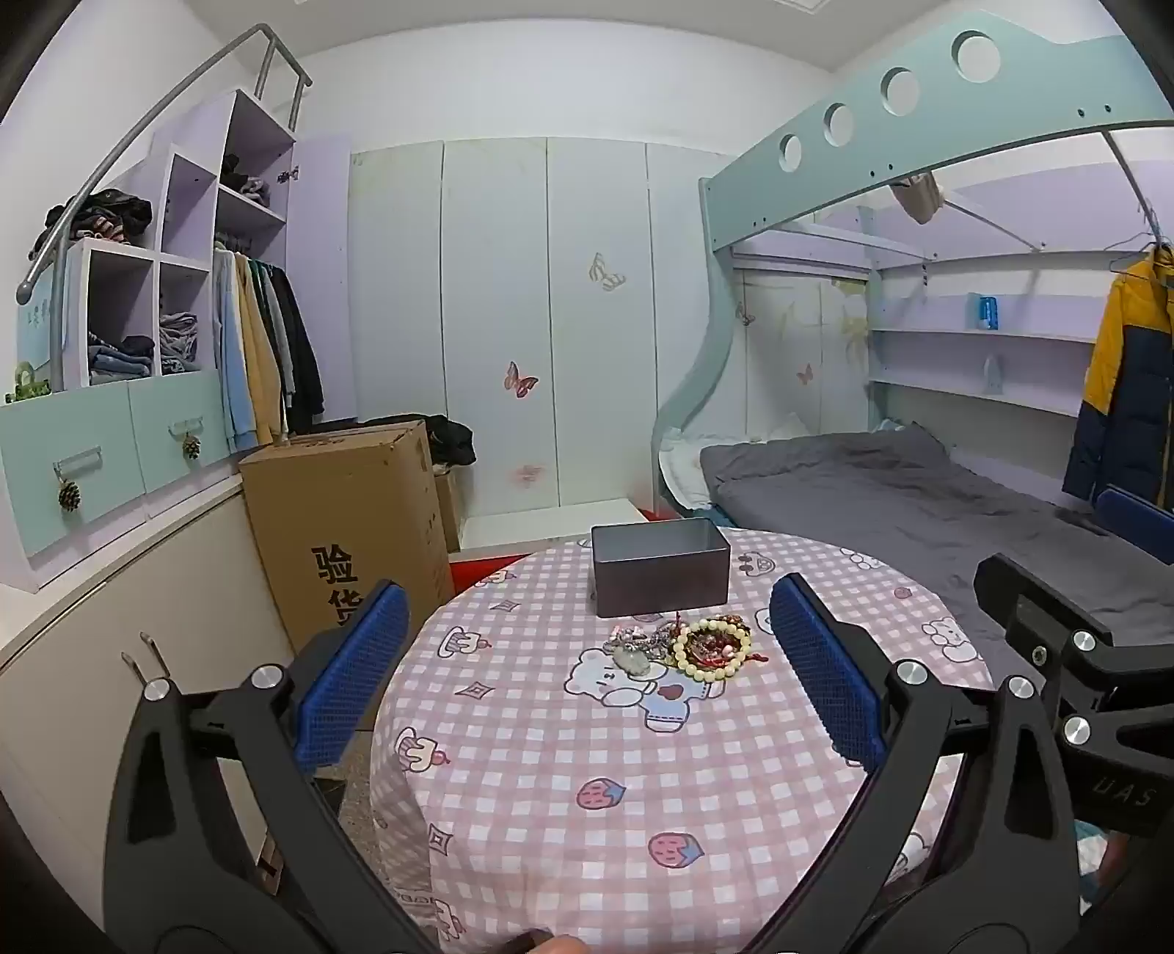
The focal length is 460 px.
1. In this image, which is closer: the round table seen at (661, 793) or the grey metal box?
The round table
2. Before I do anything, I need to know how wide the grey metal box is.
14.5 cm
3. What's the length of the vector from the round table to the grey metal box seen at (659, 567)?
23.6 cm
